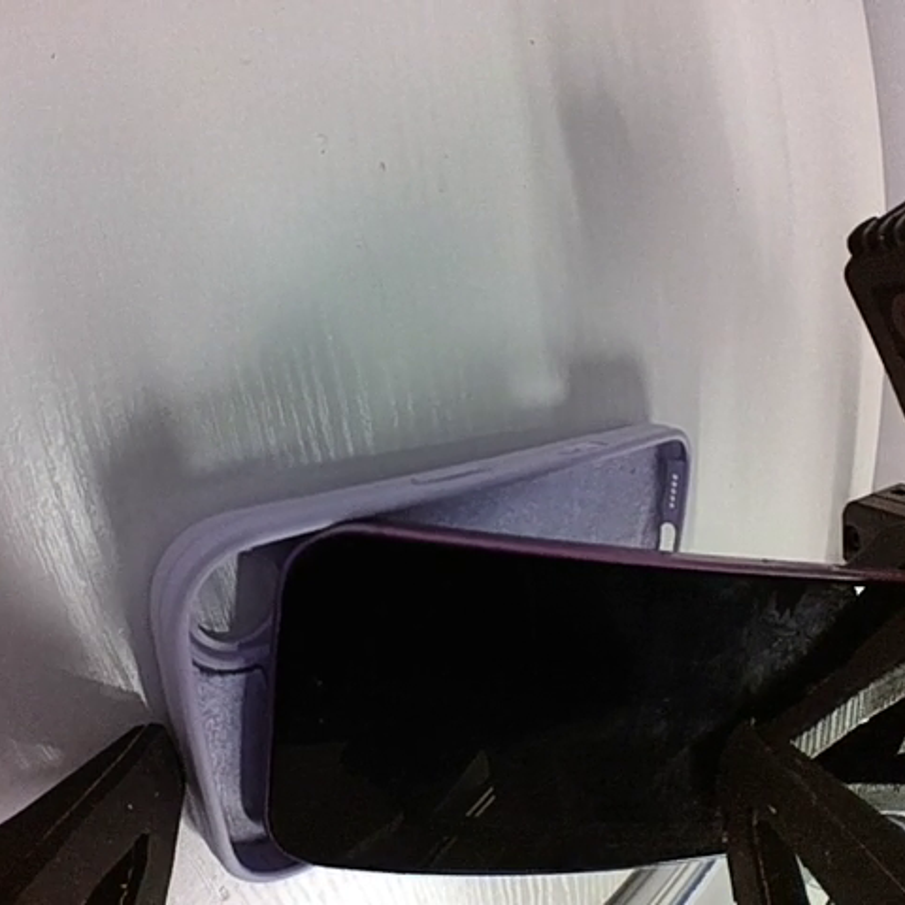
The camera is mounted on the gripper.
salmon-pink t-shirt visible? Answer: No
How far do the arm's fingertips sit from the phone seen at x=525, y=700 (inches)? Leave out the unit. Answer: 0.7
